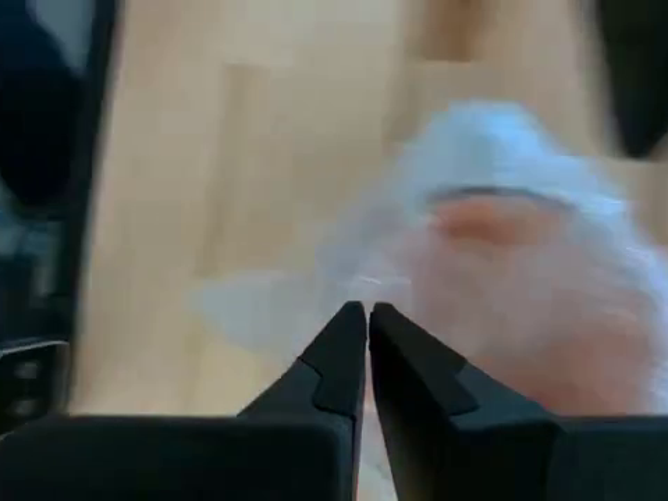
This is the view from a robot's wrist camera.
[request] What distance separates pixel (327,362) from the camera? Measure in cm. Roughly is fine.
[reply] 7
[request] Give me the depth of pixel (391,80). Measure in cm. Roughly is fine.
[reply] 21
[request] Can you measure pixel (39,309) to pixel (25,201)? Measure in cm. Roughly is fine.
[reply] 6
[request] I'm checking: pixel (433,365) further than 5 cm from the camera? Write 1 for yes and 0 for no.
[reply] 1
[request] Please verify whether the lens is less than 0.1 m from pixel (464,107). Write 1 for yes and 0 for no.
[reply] 0
